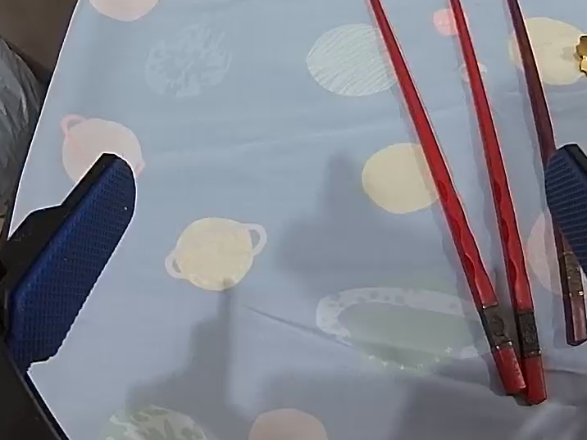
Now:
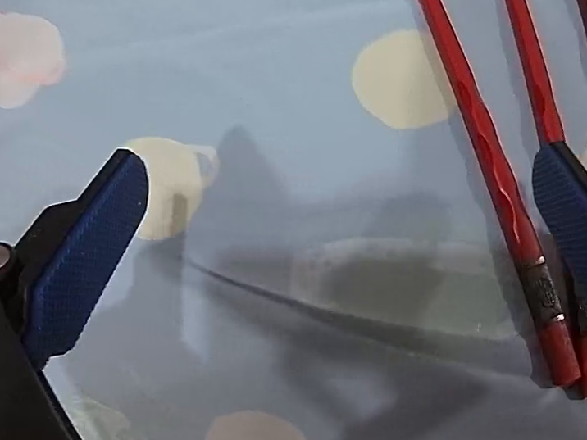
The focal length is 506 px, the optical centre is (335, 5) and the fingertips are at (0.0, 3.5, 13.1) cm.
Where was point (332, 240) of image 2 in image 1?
[345, 289]
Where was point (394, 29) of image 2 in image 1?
[394, 142]
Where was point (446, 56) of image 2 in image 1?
[431, 161]
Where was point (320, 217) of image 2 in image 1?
[336, 273]
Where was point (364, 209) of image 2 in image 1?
[368, 268]
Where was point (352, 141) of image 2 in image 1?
[361, 222]
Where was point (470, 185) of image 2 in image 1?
[445, 252]
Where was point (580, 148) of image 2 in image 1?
[528, 226]
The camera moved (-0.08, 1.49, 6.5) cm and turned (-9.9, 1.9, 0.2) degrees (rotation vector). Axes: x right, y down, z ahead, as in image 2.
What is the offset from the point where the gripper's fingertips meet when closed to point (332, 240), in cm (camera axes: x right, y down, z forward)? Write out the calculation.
Same point in image 1: (345, 289)
Lens distortion: too large to triangulate
Depth by eye ≈ 13.2 cm
Right of the camera ≈ -0.1 cm
Down from the camera ≈ 6.7 cm
Offset = (right, down, depth) - fingertips = (-0.1, 6.7, 13.2) - (0.0, 3.5, 13.1) = (-0.1, 3.2, 0.1) cm
If I closed now, would that point be between the fingertips? no
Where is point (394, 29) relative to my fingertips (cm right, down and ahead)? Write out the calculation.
Same point in image 1: (394, 142)
Lens distortion: too large to triangulate
Depth by eye ≈ 16.9 cm
Right of the camera = (x - centre x) * depth / focal length = (394 - 335) * 16.9 / 506 = 2.0 cm
Down from the camera = (y - centre y) * depth / focal length = (29 - 5) * 16.9 / 506 = 0.8 cm
Offset = (right, down, depth) - fingertips = (2.0, 0.8, 16.9) - (0.0, 3.5, 13.1) = (2.0, -2.7, 3.8) cm
If I closed now, would that point be between the fingertips? no
